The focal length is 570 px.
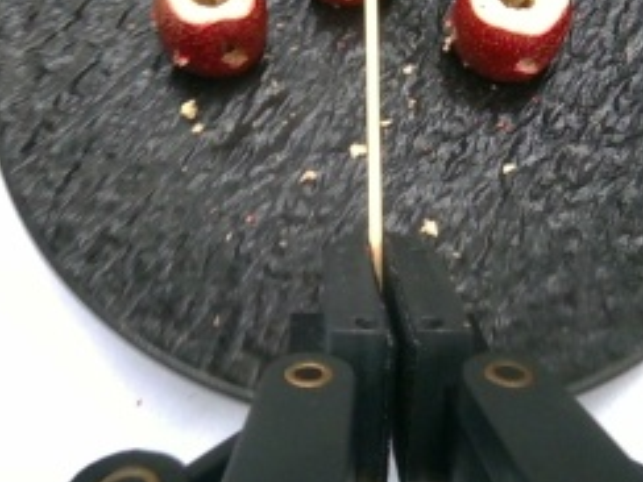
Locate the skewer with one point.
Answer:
(372, 93)

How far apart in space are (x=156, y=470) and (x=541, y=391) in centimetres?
4.4

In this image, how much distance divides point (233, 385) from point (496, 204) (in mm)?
80

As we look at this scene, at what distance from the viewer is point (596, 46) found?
0.535ft

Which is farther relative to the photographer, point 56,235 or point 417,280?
point 56,235

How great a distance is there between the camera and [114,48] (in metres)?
0.157

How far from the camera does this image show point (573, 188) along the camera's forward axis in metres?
0.148

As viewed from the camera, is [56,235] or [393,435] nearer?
[393,435]

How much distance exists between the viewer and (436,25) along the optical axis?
6.63 inches

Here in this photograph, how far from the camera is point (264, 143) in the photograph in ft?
0.497

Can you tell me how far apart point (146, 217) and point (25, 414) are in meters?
0.057

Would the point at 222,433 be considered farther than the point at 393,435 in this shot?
Yes

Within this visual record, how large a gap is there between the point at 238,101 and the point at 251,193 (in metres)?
0.029

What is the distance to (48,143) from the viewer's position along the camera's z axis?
0.141 meters

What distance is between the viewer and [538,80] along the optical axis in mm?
161

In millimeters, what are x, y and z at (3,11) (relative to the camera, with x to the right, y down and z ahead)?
(-84, -61, 151)

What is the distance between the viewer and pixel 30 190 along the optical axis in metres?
0.134

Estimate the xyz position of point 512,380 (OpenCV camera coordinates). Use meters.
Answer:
(0.024, 0.018, 0.072)
